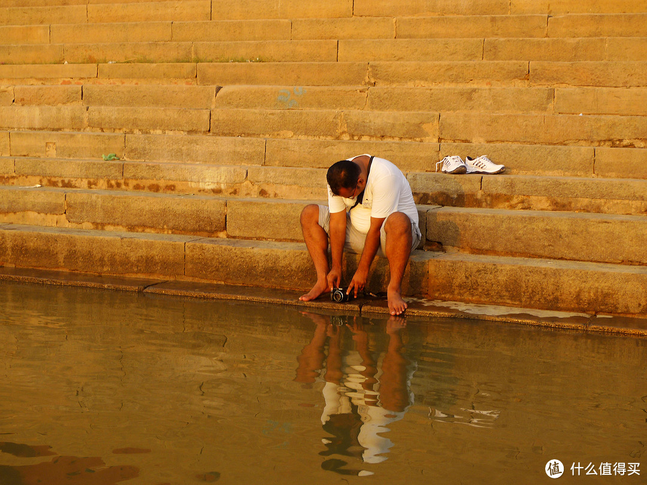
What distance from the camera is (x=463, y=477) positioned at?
248cm

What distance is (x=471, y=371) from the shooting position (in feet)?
11.9

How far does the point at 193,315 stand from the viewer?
15.4 ft

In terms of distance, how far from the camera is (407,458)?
8.53 feet

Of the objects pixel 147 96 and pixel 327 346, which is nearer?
pixel 327 346

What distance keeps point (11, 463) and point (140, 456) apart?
44 cm

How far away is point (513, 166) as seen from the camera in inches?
240

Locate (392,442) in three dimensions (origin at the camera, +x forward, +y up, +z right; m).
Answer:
(2.73, -0.76, 0.26)

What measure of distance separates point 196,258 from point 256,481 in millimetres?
3347

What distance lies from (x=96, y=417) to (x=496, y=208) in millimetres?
3766

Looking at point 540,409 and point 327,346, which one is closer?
point 540,409

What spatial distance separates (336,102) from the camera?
710cm

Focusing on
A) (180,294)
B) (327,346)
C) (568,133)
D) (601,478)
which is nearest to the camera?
(601,478)

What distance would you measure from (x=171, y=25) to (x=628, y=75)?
5.18 m

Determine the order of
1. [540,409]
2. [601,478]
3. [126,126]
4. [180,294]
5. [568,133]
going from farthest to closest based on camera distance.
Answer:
[126,126] → [568,133] → [180,294] → [540,409] → [601,478]

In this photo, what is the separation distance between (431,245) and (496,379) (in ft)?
6.91

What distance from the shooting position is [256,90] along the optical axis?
7297 mm

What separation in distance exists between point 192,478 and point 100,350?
161cm

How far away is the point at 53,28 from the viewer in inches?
358

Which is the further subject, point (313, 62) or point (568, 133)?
point (313, 62)

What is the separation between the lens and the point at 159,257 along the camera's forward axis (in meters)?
5.70

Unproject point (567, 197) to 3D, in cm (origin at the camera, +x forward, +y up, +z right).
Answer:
(559, 35, 189)

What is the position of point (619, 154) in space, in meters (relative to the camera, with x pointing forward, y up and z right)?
(5.84, 0.72, 2.39)
